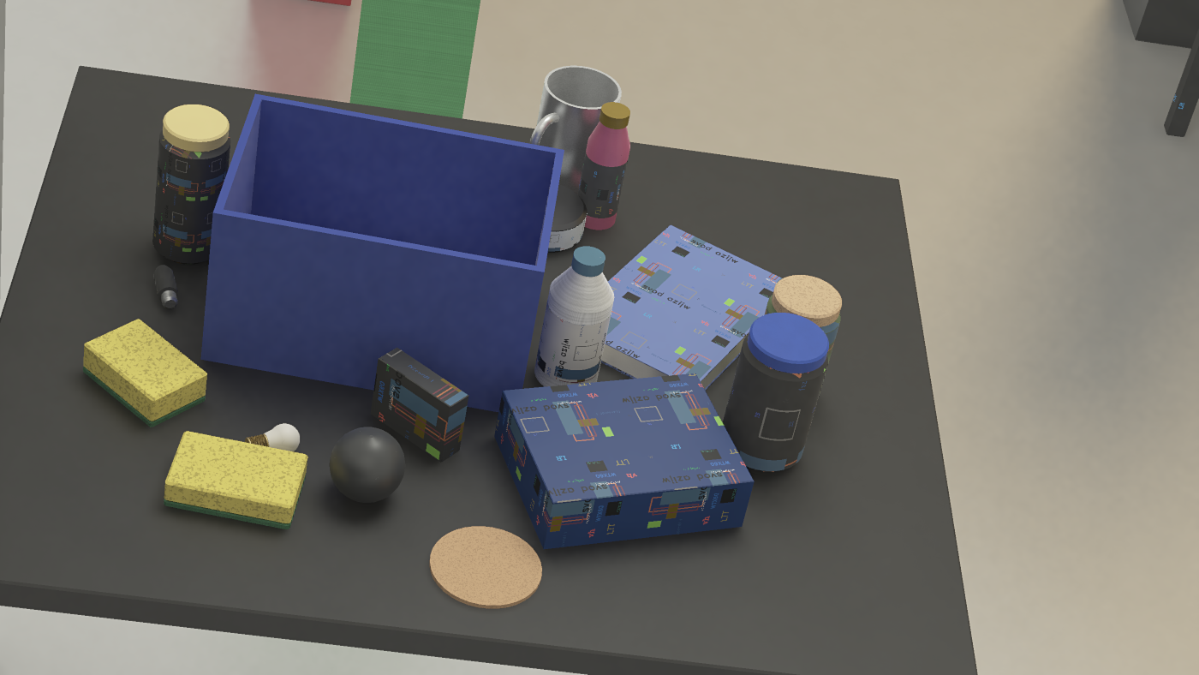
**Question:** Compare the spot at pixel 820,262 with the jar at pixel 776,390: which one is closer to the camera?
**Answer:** Going with the jar at pixel 776,390.

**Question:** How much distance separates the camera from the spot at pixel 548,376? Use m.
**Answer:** 2.37 m.

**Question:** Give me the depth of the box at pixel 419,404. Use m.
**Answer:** Somewhere near 2.26 m.

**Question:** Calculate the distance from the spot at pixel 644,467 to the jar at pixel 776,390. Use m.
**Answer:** It's about 0.14 m.

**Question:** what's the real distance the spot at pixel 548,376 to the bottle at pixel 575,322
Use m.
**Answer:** I'd say 0.07 m.

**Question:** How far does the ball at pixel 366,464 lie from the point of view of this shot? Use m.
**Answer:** Estimated at 2.17 m.

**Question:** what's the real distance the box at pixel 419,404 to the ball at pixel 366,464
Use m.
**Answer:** ~0.11 m

